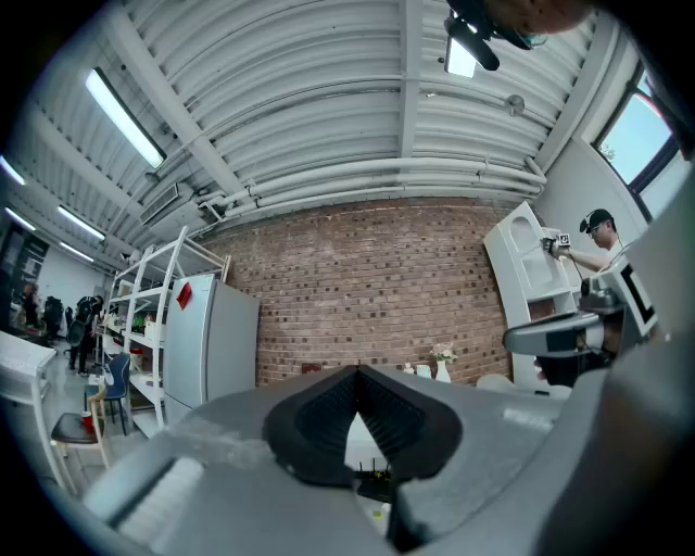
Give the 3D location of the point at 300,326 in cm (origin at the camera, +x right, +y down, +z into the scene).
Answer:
(-41.9, 37.4, 128.2)

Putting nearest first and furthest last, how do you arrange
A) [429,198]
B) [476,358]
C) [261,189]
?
[476,358] < [261,189] < [429,198]

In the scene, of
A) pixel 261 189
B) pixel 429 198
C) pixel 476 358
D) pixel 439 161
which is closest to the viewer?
pixel 476 358

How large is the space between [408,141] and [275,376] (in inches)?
90.05

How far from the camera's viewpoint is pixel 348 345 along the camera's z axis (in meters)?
1.185

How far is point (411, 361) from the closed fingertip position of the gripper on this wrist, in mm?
1190

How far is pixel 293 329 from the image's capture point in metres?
1.280

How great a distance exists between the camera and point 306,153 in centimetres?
141.9

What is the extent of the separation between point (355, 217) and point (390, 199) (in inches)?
17.30

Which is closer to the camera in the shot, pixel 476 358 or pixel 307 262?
pixel 476 358

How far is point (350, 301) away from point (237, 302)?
33.94 inches

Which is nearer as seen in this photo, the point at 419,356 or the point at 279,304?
the point at 419,356

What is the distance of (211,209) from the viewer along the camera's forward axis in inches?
58.62

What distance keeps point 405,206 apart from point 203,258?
2.104 metres

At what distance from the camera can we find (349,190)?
58.77 inches

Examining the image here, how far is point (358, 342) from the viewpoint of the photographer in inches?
46.53

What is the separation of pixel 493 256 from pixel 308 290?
162.7 centimetres

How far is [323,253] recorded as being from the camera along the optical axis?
4.862 feet

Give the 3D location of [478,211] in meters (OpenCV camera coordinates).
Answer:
(1.365, -0.752, 1.424)

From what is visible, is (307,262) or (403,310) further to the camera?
(307,262)

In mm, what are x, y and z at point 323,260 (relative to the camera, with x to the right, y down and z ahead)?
(-256, -189, 1458)

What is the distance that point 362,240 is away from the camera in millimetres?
1472

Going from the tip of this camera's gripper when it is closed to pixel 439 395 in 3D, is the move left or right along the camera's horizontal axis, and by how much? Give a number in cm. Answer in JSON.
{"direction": "right", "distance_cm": 3.2}

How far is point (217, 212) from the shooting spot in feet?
5.182

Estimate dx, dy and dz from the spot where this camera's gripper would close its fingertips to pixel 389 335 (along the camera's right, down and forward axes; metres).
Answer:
(0.275, 0.352, 1.061)

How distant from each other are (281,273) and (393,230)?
1.123m

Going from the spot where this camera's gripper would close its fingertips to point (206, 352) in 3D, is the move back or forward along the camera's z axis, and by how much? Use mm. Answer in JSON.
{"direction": "forward", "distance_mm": 614}
